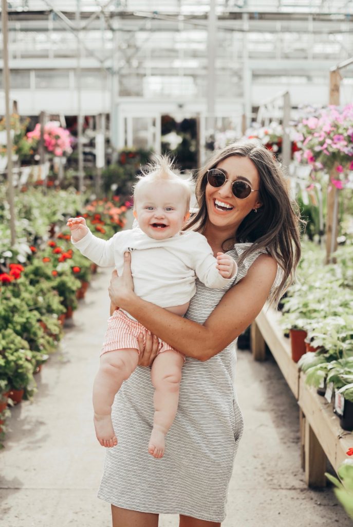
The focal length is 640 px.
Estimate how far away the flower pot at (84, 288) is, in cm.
643.4
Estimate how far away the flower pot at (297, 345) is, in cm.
313.9
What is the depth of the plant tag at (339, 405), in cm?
231.4
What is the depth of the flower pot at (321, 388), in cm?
264.5
